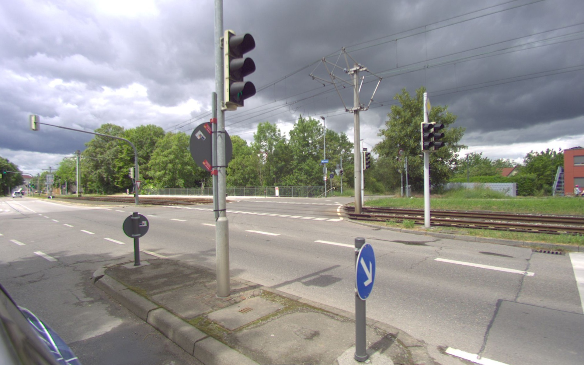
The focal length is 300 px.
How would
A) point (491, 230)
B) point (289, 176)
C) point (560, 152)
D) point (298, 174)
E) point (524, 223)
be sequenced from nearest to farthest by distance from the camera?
point (491, 230) < point (524, 223) < point (298, 174) < point (289, 176) < point (560, 152)

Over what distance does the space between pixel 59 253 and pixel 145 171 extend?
73009mm

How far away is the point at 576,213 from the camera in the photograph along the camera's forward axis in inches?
510

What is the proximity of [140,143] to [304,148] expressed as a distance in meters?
53.2

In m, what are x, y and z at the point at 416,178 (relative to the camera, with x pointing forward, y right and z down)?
(27.21, 11.56, -0.27)

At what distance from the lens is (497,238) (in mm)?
7904

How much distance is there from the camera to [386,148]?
27471mm

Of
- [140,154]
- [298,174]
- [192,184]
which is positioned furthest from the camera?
[140,154]

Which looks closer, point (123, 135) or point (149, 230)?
point (149, 230)

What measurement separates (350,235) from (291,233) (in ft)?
6.69

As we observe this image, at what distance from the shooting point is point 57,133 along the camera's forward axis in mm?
21086

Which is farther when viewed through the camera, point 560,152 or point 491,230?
point 560,152

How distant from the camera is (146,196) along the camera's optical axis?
199 ft

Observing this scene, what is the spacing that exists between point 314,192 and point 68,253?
29620mm

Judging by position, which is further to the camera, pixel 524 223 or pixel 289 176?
pixel 289 176

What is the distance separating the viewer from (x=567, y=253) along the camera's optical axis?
6.65 meters

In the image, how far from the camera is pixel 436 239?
8.50 m

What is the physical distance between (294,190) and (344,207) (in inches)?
704

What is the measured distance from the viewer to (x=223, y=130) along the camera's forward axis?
12.2 ft

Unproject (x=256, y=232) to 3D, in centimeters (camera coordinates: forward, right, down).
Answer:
(1093, -111, 177)

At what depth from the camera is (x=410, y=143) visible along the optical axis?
25677 mm

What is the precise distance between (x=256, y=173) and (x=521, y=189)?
34.6 metres

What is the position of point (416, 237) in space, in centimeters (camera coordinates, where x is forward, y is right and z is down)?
(887, 378, 160)
